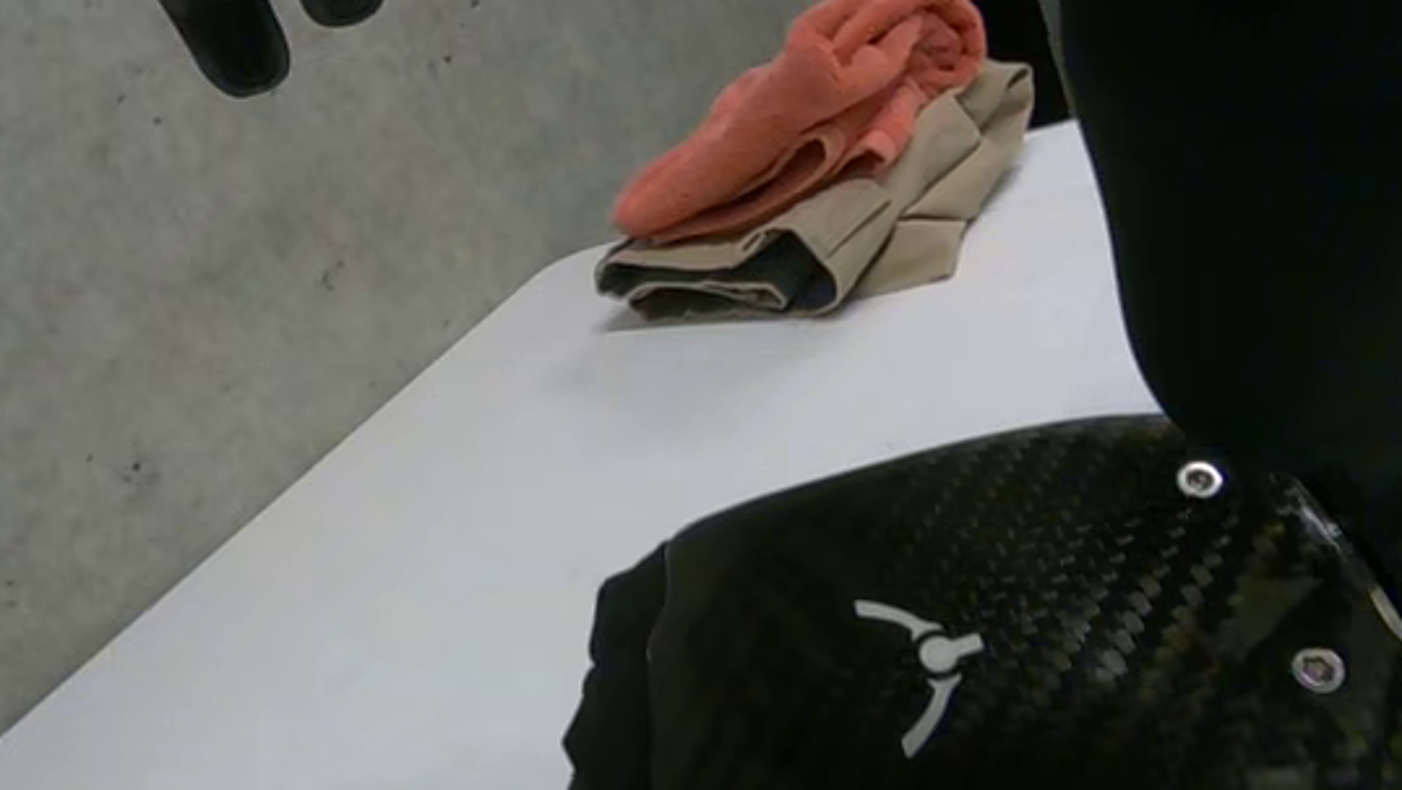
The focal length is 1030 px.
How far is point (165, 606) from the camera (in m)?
0.636
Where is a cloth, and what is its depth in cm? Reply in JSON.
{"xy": [863, 238], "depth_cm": 55.7}
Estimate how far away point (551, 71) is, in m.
1.030
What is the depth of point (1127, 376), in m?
0.408
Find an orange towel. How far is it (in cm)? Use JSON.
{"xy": [829, 110], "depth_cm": 54.5}
